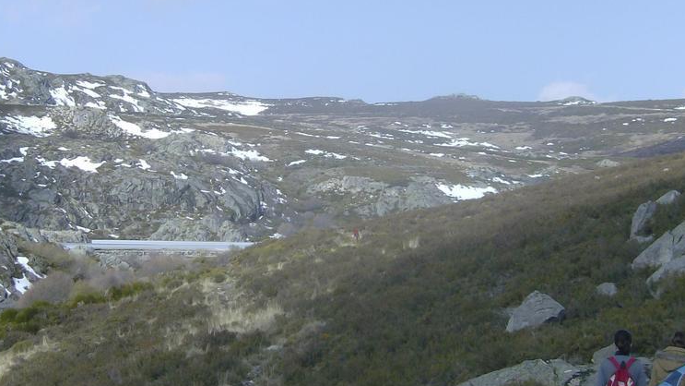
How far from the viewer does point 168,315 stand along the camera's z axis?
2090 centimetres

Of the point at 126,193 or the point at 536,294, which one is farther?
the point at 126,193

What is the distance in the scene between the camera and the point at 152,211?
233ft

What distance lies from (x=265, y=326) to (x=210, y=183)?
6206 cm

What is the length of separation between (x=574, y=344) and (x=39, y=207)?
6479cm

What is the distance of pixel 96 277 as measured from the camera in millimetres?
36852

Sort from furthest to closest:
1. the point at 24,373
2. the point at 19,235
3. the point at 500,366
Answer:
the point at 19,235
the point at 24,373
the point at 500,366

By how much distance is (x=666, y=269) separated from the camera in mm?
12512

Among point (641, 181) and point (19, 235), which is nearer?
point (641, 181)

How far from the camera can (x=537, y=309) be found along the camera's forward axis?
12534mm

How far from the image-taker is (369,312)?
52.5ft

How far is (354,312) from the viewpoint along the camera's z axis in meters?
16.4

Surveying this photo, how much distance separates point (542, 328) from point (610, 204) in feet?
33.5

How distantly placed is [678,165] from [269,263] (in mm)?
16591

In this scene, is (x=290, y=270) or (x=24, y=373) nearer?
(x=24, y=373)

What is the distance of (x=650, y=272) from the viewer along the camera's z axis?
43.5ft

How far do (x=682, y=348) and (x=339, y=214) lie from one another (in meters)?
69.1

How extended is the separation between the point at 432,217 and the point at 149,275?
50.4ft

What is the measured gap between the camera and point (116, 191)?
237 ft

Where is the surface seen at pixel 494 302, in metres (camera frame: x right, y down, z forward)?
(3.10, 2.23, 14.38)

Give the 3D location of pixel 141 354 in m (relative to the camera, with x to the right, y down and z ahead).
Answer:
(-4.72, 3.76, 15.82)

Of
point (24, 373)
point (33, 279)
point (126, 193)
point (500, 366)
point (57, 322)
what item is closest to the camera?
point (500, 366)

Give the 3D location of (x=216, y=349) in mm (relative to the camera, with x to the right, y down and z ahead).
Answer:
(-2849, 3491, 15260)
